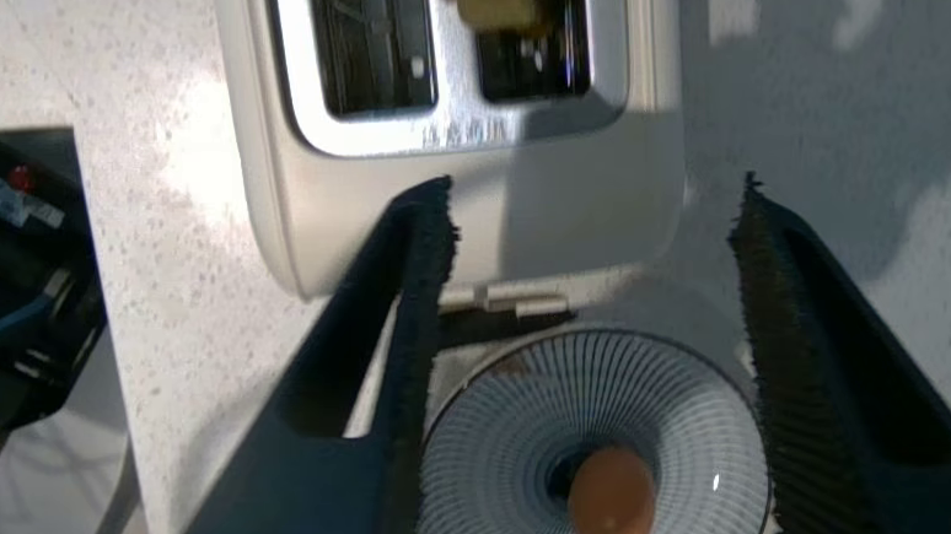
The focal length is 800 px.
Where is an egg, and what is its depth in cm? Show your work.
Pixel: (612, 503)
Endpoints: (568, 503), (655, 503)
Size in the image = 655 − 568 = 87 px
Physical size ≈ 4.0 cm
Distance from the camera = focal length × physical size ÷ size in the image = 800 × 4.0 ÷ 87 = 36.8 cm
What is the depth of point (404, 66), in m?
0.207
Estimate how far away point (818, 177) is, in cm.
40.8
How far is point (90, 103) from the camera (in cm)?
36.5
